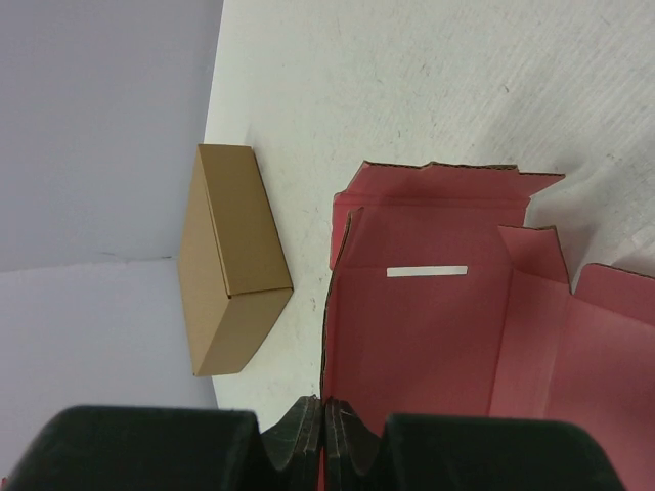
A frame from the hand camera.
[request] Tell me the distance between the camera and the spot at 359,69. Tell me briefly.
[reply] Roughly 251 millimetres from the viewpoint.
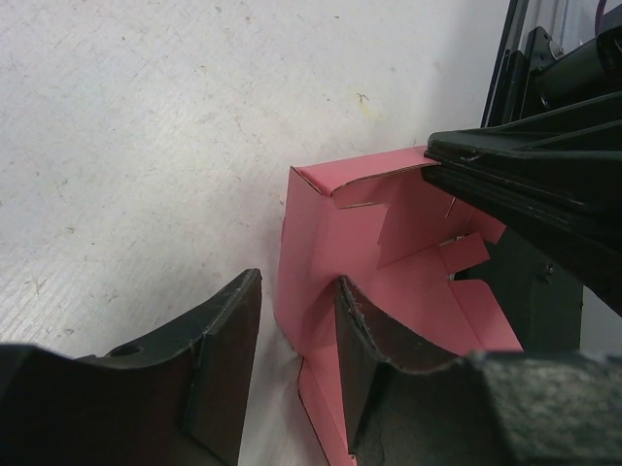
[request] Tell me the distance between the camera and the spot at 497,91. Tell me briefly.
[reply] Roughly 345 millimetres from the viewpoint.
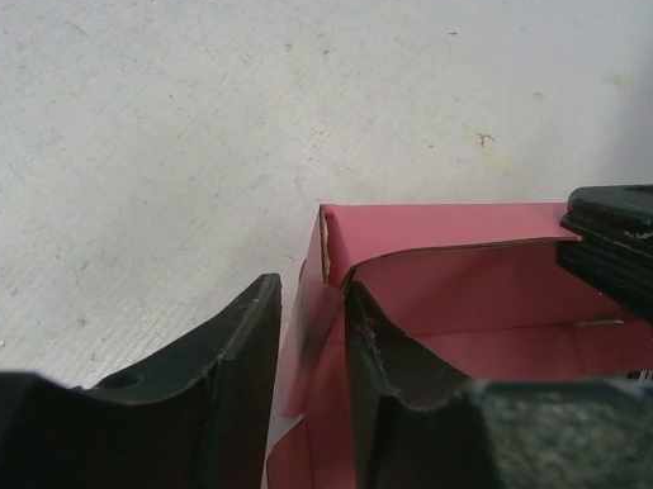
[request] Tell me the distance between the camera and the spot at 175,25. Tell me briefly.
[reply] Roughly 217 millimetres from the viewpoint.
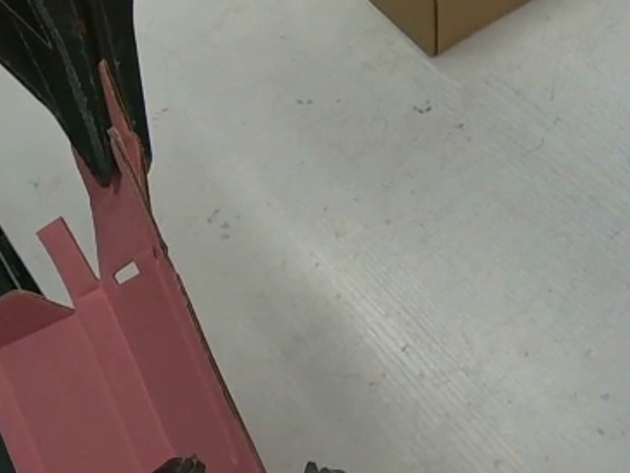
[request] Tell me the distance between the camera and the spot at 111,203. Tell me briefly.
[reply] Roughly 185 millimetres from the viewpoint.
